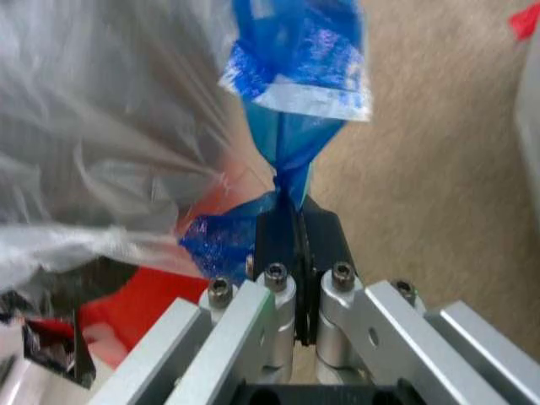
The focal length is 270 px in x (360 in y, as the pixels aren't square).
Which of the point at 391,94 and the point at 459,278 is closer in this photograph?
the point at 459,278

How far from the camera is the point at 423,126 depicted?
0.45m

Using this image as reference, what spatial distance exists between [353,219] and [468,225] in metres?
0.15

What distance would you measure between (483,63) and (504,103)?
0.07 meters

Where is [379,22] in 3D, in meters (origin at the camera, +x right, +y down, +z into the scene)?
(0.235, -0.295, 0.586)

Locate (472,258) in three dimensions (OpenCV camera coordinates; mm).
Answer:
(255, 50, 345)

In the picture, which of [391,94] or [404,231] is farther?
[391,94]

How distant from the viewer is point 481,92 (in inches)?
16.61

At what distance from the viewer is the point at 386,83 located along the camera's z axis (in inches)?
20.30

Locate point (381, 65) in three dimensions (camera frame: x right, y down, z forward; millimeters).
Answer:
(220, -206, 537)

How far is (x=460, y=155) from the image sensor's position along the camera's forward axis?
40.1 centimetres

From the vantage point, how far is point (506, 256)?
0.33 metres

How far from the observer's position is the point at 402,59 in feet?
1.70

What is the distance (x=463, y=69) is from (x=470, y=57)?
0.02 metres

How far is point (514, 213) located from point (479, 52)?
0.23 m

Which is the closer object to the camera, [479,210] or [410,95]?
[479,210]

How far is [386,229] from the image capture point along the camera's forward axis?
412mm

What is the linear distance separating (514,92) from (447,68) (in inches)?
3.88

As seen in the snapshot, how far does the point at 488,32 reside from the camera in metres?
0.46

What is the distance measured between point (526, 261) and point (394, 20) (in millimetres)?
420

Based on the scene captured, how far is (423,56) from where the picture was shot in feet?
1.64
